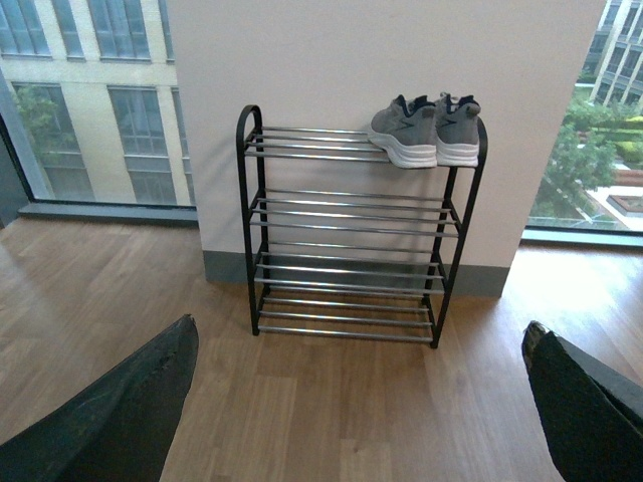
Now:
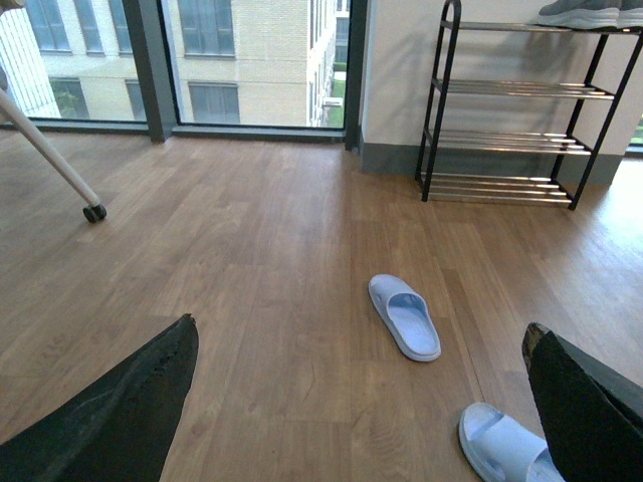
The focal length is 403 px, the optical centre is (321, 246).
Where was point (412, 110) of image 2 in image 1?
hidden
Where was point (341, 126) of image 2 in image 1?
hidden
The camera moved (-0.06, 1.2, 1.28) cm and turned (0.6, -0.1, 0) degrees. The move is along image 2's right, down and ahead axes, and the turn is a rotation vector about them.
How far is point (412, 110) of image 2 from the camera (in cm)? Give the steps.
Match in image 1: hidden, so can't triangulate
Depth by eye ≈ 139.6 cm
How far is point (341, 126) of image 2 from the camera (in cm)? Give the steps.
Match in image 1: hidden, so can't triangulate
Depth by eye ≈ 188.7 cm
